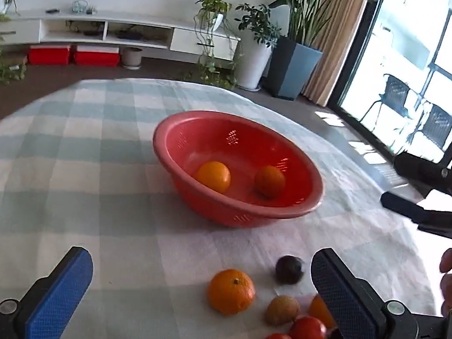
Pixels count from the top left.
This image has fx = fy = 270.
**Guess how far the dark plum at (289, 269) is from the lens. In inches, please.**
9.4 in

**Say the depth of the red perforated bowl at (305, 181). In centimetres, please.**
30.4 cm

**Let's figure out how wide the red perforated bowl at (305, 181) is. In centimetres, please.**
18.6 cm

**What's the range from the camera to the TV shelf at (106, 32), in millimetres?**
1692 mm

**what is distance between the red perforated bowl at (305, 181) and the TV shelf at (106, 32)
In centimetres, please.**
193.3 cm

